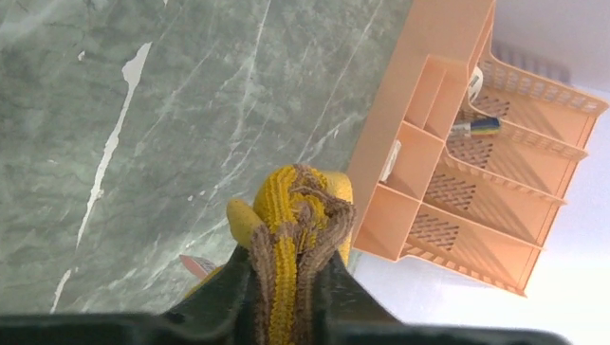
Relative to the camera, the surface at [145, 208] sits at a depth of 0.224 m.
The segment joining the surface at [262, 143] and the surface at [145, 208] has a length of 0.109 m.
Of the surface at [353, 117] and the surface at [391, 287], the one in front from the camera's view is the surface at [353, 117].
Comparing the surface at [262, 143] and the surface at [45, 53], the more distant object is the surface at [262, 143].
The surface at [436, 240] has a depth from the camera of 0.739 m.
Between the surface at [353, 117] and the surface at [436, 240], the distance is 0.387 m.
